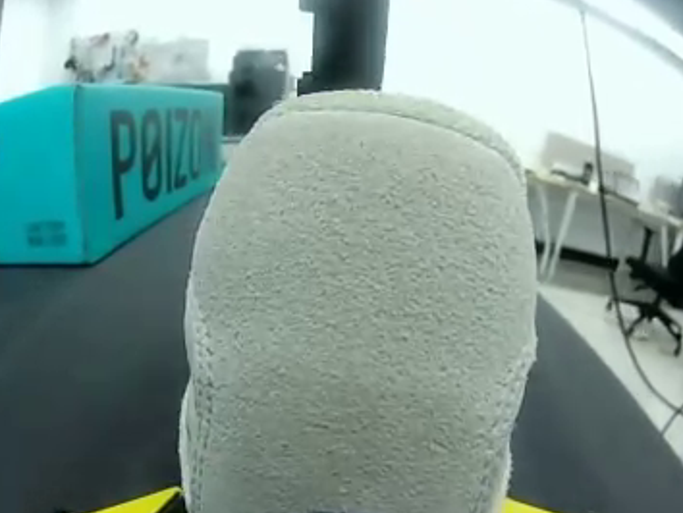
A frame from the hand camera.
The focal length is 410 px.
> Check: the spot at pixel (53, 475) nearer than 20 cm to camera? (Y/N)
Y
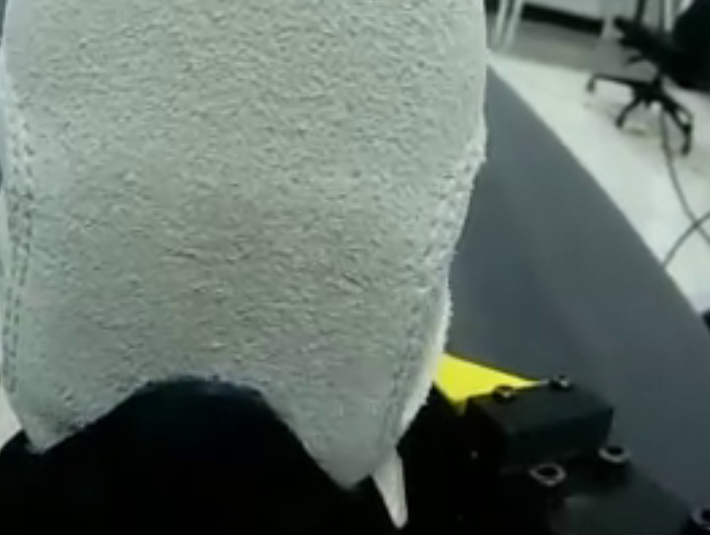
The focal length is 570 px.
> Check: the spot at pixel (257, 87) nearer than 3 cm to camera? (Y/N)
N
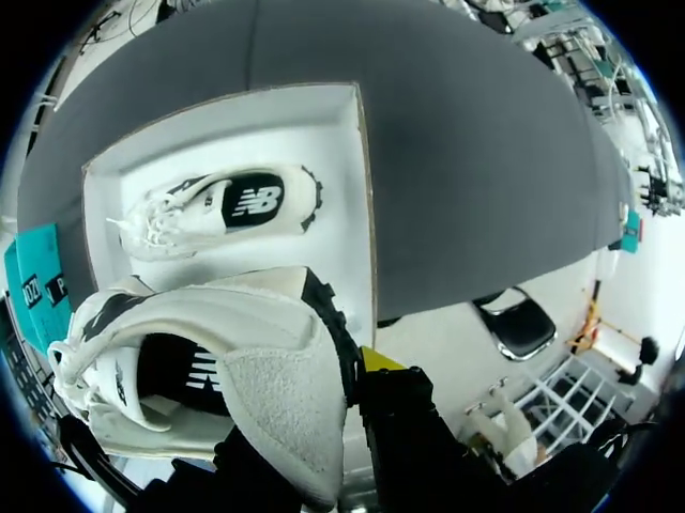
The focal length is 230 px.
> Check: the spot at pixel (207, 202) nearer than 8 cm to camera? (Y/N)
N
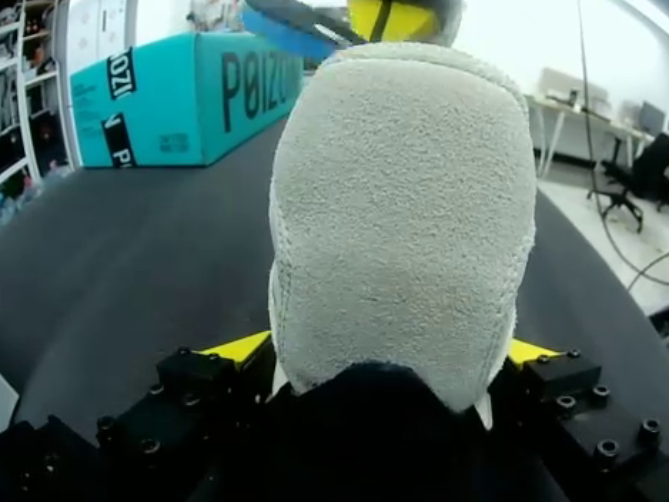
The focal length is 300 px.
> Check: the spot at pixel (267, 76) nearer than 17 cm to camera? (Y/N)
N
